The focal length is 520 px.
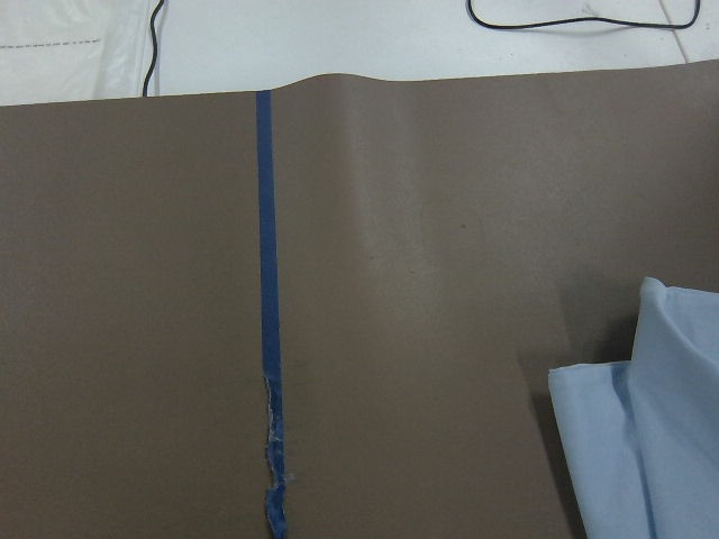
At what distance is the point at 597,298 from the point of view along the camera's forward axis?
0.313 m

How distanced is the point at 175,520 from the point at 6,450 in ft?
0.325

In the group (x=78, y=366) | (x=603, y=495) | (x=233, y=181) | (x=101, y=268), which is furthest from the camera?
(x=233, y=181)

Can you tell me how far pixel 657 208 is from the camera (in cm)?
33.6

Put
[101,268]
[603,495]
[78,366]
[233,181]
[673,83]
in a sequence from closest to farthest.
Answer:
1. [603,495]
2. [78,366]
3. [101,268]
4. [233,181]
5. [673,83]

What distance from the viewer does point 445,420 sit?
0.283 metres

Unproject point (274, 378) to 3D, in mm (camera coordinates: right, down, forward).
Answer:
(-47, 59, 289)

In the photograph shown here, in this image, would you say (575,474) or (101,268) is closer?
(575,474)

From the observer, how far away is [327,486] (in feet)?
0.880

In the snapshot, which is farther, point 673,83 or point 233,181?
point 673,83

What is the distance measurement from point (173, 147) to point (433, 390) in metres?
0.228

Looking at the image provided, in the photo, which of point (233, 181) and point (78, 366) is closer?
point (78, 366)

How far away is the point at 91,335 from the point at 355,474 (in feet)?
0.551

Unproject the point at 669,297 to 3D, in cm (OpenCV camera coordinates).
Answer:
(18.0, 1.4, 30.5)

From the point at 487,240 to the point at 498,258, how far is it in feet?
0.044

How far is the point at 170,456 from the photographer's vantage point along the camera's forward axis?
0.273 m

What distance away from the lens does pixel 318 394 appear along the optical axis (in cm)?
28.6

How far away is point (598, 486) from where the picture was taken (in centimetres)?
26.2

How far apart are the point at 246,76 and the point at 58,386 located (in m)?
0.340

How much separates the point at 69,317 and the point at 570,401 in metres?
0.282

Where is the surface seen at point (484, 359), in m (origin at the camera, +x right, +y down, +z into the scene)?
(0.071, 0.050, 0.296)

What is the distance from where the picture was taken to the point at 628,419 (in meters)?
0.273

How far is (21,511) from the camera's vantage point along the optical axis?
0.262 m
